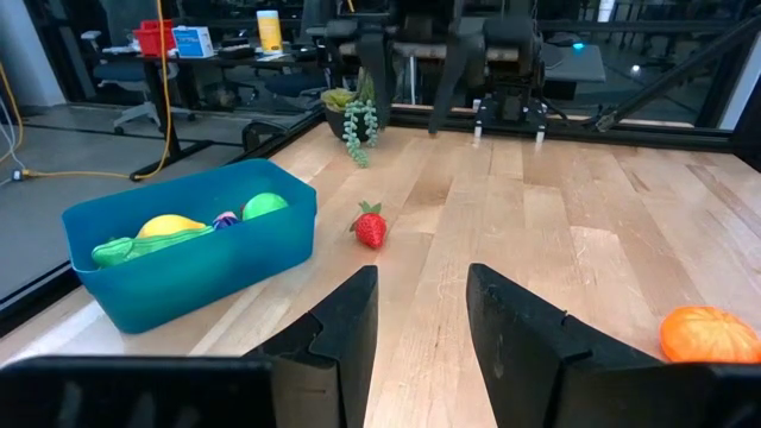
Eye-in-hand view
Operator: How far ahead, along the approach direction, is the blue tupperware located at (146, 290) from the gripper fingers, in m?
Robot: Looks like 0.144 metres.
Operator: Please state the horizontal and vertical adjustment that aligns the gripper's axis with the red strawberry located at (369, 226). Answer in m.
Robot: In the gripper frame, pointing the fingers straight at the red strawberry located at (369, 226) calls for a shift of 0.026 metres to the left and 0.081 metres down.
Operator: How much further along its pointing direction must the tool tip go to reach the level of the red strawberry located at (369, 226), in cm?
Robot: 25.6 centimetres ahead.
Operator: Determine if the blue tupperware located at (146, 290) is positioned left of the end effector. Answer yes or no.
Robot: Yes.
